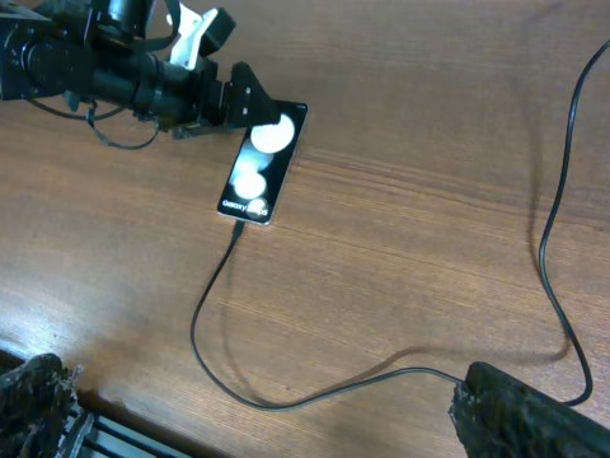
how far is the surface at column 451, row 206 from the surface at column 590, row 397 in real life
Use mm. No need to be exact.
207 mm
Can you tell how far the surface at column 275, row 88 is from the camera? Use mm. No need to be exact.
547 mm
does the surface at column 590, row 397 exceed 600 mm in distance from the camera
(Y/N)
N
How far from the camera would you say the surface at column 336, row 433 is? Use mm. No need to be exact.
400 mm
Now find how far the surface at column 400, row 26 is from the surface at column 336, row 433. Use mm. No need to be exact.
490 mm
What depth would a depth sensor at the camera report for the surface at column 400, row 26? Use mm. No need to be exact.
544 mm
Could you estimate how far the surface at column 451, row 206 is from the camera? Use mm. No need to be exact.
454 mm
